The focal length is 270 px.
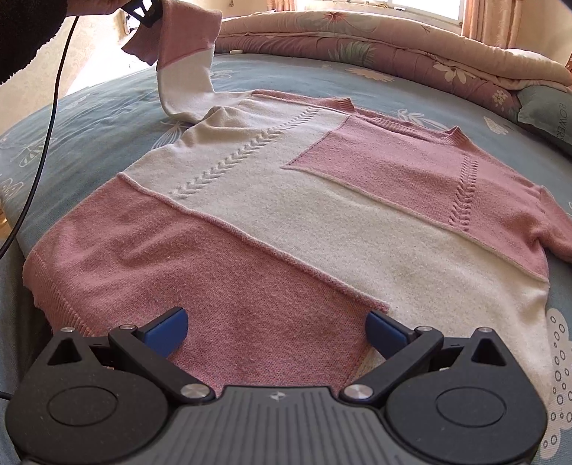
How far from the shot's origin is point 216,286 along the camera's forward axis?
6.76 inches

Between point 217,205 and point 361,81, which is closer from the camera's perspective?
point 217,205

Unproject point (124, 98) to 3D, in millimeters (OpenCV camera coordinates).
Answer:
(-394, -338, 542)

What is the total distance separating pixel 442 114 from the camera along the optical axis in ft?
1.60

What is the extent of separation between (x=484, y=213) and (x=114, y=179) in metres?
0.39

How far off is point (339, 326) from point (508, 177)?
13.70 inches

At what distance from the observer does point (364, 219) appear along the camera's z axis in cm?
21.7

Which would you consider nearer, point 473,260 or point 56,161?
point 473,260

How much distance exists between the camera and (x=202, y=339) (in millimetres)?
145

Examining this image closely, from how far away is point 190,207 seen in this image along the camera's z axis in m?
0.23

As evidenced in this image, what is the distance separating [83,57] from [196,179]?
1812mm

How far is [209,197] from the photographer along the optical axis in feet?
0.78

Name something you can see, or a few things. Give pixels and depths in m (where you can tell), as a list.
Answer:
- black cable (45,140)
- blue pillow (551,114)
- rolled flowered quilt (380,40): 0.758 m
- blue flowered bed sheet (101,114): 0.473 m

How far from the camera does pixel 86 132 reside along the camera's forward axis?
1.315 feet

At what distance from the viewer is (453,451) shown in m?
0.03

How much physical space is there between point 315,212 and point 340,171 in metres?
0.07

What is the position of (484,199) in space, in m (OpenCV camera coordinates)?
(0.216, -0.039, 0.244)

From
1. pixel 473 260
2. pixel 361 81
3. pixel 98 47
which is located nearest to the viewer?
pixel 473 260
